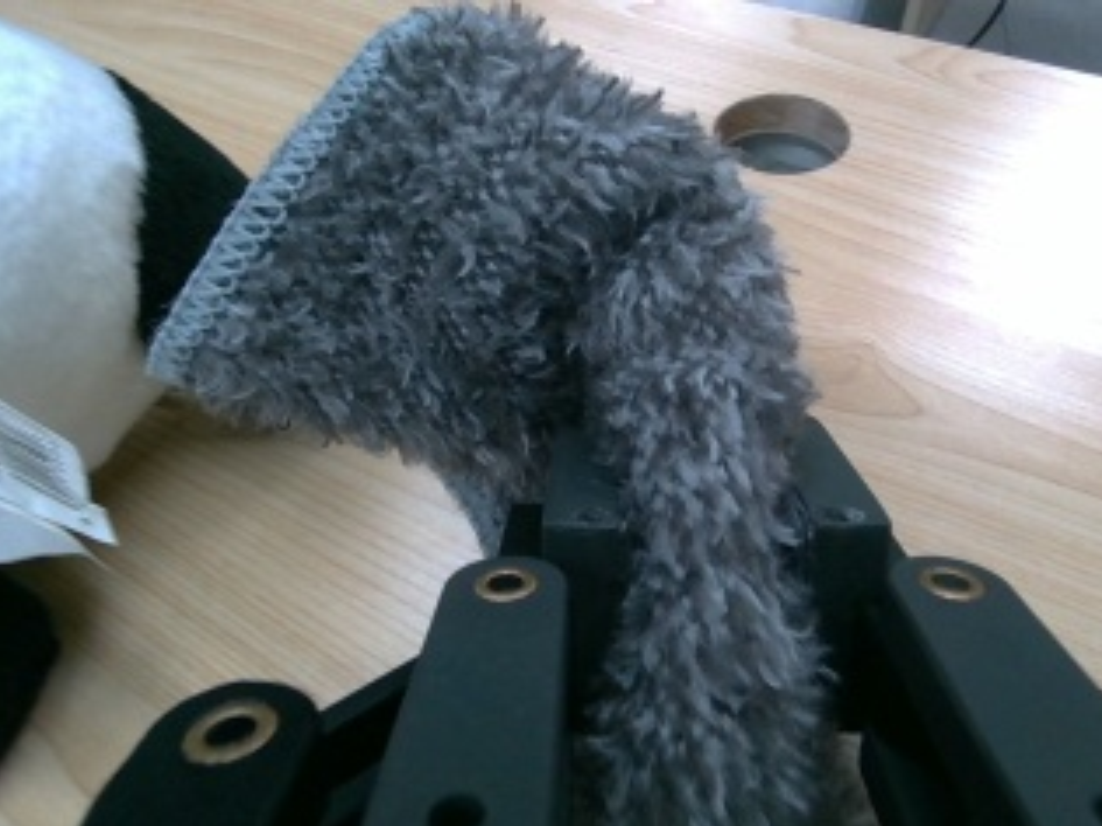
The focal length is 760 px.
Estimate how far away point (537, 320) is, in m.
0.092
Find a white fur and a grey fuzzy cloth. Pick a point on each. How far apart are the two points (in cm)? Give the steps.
White fur: pixel (12, 155), depth: about 14.1 cm
Grey fuzzy cloth: pixel (491, 271), depth: about 9.0 cm
Difference in the image plane: about 10.3 cm
Depth difference = 14.1 - 9.0 = 5.1 cm
Straight-line distance = sqrt(difference in the image plane^2 + depth difference^2) = sqrt(10.3^2 + 5.1^2) = 11.5 cm
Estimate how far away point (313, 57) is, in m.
0.328
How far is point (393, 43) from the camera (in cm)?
9.2
